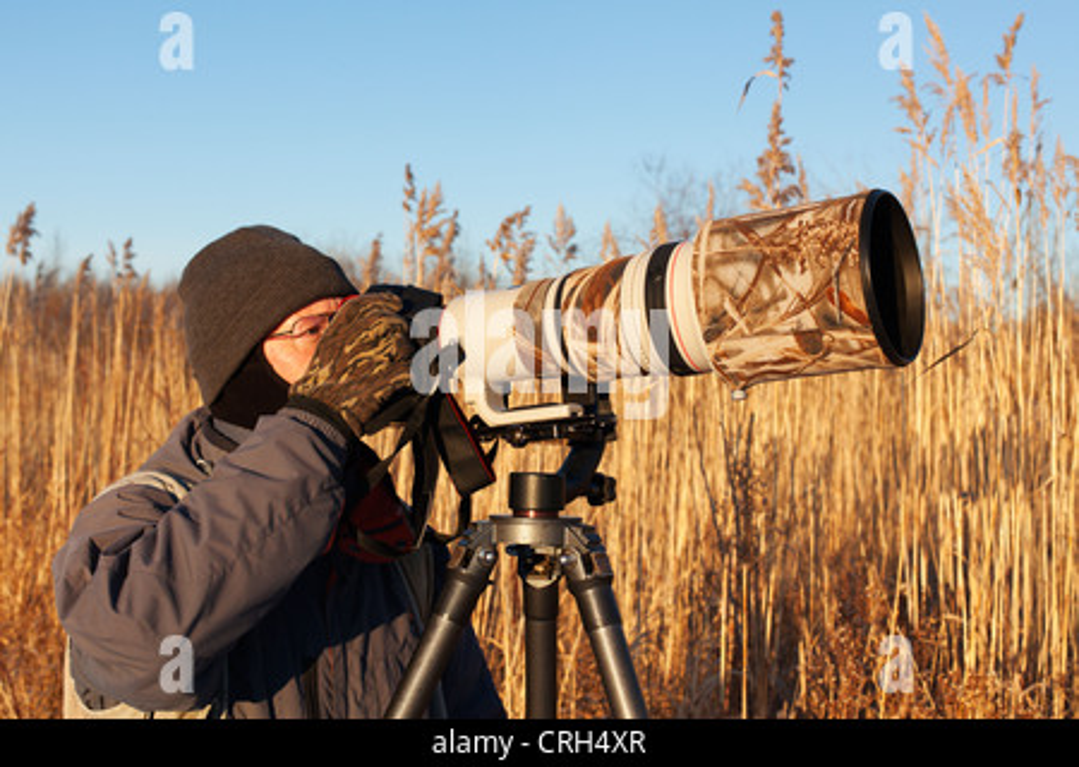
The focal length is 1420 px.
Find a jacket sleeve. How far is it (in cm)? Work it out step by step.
Pixel: (197, 562)
Edge pixels: (80, 662), (341, 437)
Size in pixels = sqrt((341 - 80)^2 + (662 - 437)^2) = 345 px
True size ≈ 41.3 cm
Depth = focal length * true size / size in pixels = 1420 * 41.3 / 345 = 170.0 cm
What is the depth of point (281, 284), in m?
2.05
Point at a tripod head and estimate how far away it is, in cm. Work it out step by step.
Pixel: (579, 459)
Edge pixels: (511, 506), (610, 399)
Size in pixels = sqrt((610 - 511)^2 + (506 - 399)^2) = 146 px
True size ≈ 19.5 cm
Depth = focal length * true size / size in pixels = 1420 * 19.5 / 146 = 189.7 cm
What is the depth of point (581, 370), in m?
1.87
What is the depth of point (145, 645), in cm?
166.5
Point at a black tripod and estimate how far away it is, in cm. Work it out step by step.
Pixel: (538, 578)
Edge pixels: (423, 715), (595, 411)
Size in pixels = sqrt((595 - 423)^2 + (715 - 411)^2) = 349 px
True size ≈ 44.0 cm
Depth = focal length * true size / size in pixels = 1420 * 44.0 / 349 = 179.0 cm
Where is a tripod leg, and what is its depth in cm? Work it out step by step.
Pixel: (442, 633)
Edge pixels: (401, 717), (483, 550)
Size in pixels = sqrt((483 - 401)^2 + (717 - 550)^2) = 186 px
True size ≈ 23.3 cm
Depth = focal length * true size / size in pixels = 1420 * 23.3 / 186 = 177.9 cm
